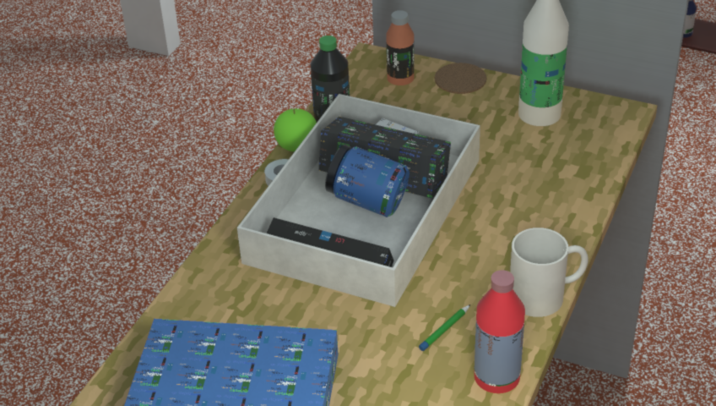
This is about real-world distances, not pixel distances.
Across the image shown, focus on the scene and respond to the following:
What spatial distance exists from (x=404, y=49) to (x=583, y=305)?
2.677 ft

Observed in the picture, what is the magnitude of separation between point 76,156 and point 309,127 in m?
1.589

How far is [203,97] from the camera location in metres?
3.705

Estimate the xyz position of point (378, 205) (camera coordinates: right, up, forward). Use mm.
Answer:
(32, -5, 1894)

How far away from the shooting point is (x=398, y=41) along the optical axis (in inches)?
86.95

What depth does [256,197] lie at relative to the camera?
80.07 inches

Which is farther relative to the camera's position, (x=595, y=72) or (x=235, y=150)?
(x=235, y=150)

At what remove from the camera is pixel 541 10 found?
6.659 ft

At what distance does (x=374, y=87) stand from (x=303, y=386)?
0.784 meters

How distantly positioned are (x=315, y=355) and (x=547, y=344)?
0.340 meters

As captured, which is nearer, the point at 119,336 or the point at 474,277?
the point at 474,277

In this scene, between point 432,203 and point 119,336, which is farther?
point 119,336

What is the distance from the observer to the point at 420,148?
1.978 metres

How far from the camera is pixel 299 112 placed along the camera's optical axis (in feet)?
6.872

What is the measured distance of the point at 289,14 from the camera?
405.7cm

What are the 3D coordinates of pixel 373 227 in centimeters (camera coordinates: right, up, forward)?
(2.5, -3.9, 196.1)

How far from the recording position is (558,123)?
2.161m
